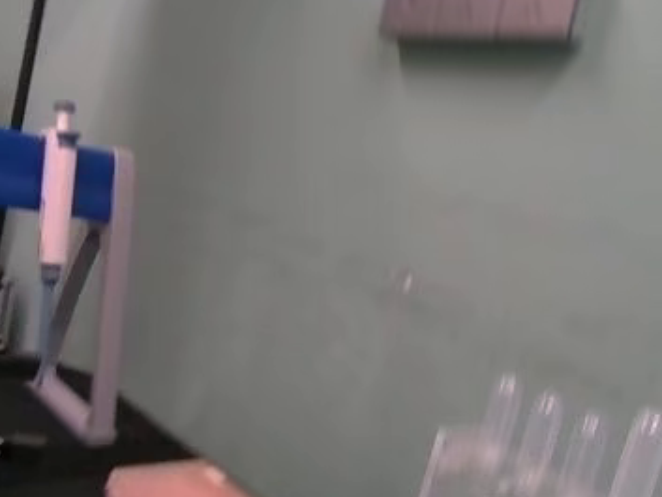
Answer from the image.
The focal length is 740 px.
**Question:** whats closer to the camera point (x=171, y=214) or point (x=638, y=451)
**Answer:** point (x=638, y=451)

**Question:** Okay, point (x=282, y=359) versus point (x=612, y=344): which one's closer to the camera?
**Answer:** point (x=612, y=344)

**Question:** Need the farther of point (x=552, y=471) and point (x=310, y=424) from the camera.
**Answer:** point (x=310, y=424)

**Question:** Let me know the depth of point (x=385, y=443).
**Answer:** 90 cm

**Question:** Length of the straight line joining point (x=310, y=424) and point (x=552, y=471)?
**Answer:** 69 cm

